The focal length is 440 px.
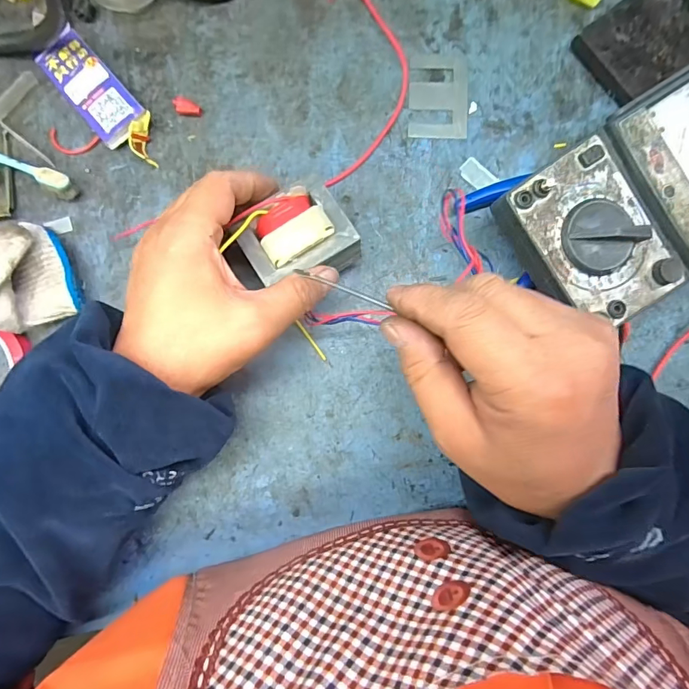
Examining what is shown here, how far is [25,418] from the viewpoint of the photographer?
0.732 feet

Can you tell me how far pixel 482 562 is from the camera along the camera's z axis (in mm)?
198

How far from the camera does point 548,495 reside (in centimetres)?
19.4

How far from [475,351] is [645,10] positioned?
335mm

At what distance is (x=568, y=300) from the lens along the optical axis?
27.5 centimetres

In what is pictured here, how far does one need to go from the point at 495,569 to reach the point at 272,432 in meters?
0.17

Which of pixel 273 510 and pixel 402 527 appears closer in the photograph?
pixel 402 527

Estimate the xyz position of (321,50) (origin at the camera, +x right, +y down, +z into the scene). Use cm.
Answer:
(-1.8, -22.5, 33.8)

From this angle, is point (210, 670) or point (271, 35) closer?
point (210, 670)

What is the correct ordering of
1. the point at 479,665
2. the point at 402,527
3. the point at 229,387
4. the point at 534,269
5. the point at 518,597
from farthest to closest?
the point at 229,387
the point at 534,269
the point at 402,527
the point at 518,597
the point at 479,665

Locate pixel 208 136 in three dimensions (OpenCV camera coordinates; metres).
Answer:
(-0.102, -0.156, 0.333)

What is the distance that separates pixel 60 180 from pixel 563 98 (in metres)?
0.37

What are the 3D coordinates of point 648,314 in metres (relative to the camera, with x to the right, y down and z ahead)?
(0.222, -0.022, 0.323)

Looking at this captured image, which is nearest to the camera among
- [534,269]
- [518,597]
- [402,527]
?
[518,597]

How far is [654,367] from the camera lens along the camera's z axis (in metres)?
0.32

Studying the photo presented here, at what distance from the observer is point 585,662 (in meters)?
0.15

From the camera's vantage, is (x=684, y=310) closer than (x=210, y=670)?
No

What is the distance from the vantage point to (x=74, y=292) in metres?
0.31

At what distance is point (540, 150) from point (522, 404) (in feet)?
0.80

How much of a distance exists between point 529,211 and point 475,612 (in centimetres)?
22.0

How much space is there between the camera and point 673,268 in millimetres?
272

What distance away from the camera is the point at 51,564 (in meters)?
0.23

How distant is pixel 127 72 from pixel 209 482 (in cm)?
31.1
